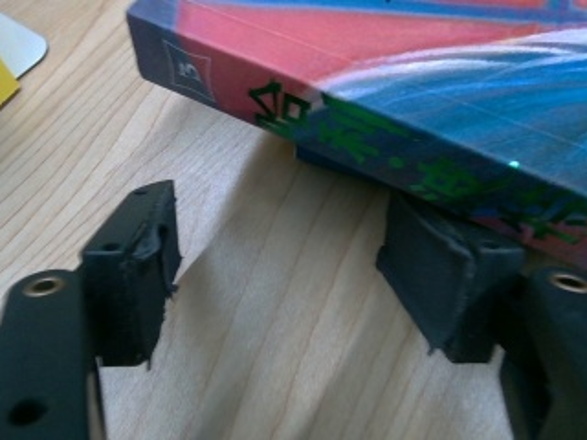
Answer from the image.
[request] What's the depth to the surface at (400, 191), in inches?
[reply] 3.5 in
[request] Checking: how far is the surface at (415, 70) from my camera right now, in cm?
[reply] 7.2 cm
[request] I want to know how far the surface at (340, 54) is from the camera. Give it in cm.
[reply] 7.2 cm
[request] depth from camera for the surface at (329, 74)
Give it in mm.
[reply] 70 mm
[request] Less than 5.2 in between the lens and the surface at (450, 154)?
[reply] yes
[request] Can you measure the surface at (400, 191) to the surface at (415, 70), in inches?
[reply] 1.1 in
